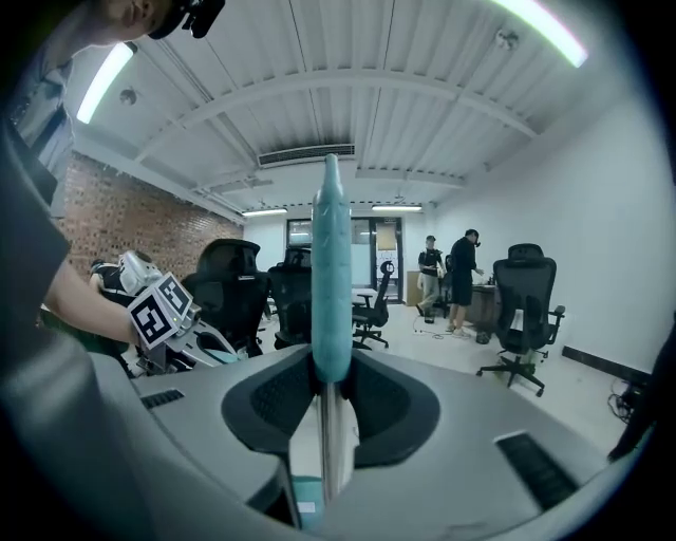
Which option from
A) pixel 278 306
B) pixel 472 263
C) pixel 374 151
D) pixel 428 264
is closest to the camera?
pixel 278 306

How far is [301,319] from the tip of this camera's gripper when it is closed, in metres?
1.111

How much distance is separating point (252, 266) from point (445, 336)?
2.686 metres

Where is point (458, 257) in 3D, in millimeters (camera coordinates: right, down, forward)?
(1897, -159, 2034)

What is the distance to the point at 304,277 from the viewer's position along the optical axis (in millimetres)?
1264

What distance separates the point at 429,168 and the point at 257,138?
3012 millimetres

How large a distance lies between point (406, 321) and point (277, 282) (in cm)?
276.1

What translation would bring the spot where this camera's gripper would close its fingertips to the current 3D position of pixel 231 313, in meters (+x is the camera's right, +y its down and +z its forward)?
(-0.484, 0.168, 0.581)

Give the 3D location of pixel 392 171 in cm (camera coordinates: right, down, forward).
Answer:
(113.5, -183.2, 266.9)

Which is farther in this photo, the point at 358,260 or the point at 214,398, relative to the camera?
the point at 358,260

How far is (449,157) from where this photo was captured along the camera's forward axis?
2079mm

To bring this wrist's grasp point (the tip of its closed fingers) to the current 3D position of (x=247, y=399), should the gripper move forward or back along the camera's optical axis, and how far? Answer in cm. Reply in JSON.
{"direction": "back", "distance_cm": 5.5}

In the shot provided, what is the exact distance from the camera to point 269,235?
4637 millimetres

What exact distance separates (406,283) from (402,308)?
727 mm

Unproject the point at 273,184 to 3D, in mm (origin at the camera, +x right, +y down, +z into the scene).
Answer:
(-1141, -1598, 2750)

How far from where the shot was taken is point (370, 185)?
10.833 feet

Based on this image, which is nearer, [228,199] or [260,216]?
[228,199]

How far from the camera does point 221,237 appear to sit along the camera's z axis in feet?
12.063

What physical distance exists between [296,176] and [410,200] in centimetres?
311.6

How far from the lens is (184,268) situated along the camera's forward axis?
253.2cm

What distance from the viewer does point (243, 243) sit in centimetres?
64.8

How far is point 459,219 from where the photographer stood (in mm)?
2896

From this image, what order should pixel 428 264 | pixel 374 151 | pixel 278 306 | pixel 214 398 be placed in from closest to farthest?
pixel 214 398 → pixel 278 306 → pixel 374 151 → pixel 428 264

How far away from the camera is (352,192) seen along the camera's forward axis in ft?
12.124

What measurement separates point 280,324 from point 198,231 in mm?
3427

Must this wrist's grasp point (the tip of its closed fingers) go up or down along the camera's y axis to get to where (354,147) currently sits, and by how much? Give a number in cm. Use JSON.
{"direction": "up", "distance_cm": 166.2}

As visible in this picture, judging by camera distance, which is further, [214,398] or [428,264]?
[428,264]
